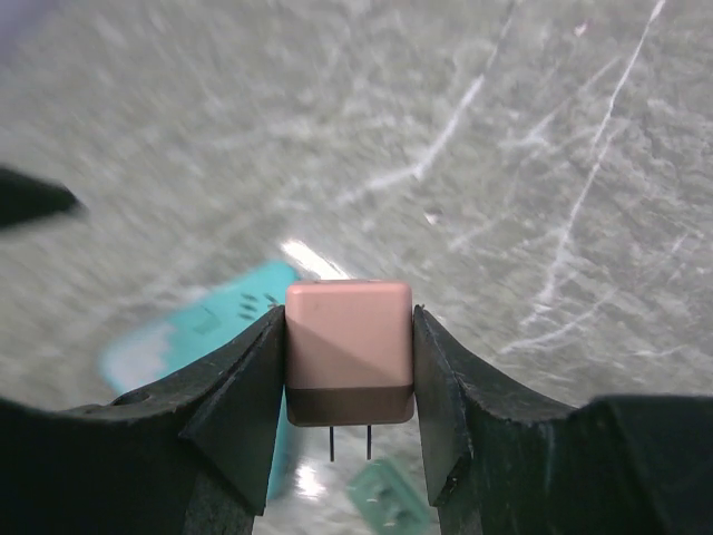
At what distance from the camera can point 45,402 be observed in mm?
328

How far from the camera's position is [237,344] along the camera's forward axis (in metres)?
0.110

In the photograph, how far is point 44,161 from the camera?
0.413 m

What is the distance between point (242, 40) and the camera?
1.355 ft

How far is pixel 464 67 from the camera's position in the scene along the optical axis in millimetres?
353

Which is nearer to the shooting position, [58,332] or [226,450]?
[226,450]

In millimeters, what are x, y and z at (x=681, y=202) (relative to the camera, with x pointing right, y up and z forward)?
(208, 41, 285)

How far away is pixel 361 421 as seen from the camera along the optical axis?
136 mm

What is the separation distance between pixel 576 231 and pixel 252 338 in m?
0.250

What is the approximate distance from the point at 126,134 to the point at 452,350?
1.340 feet

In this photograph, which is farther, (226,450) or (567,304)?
(567,304)

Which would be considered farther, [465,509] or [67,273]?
[67,273]

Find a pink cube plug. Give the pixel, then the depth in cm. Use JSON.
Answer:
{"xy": [349, 341], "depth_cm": 13.7}

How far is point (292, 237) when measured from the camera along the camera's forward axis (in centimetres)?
33.3

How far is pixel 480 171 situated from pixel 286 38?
226 millimetres

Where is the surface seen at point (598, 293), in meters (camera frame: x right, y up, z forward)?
(0.149, -0.018, 0.277)

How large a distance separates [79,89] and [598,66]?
1.566ft

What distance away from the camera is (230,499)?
87mm
